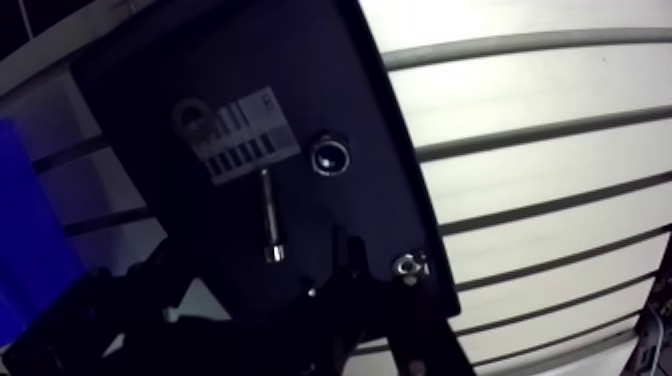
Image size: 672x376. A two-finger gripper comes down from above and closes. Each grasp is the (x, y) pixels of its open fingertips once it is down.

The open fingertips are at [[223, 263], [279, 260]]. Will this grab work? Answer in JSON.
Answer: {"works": false, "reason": "slips"}

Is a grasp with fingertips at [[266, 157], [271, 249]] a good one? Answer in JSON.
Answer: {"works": false, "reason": "slips"}

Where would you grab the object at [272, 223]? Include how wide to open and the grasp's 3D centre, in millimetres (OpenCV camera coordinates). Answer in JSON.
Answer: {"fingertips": [[239, 214], [302, 206]], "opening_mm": 34, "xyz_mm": [-32, 6, 196]}

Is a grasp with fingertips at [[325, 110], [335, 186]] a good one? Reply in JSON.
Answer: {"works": true}

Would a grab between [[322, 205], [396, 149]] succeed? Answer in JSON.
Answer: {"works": false, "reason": "misses"}

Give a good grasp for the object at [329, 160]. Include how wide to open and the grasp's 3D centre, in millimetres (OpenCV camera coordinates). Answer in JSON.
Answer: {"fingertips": [[287, 148], [372, 151]], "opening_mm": 40, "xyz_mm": [-1, -23, 180]}

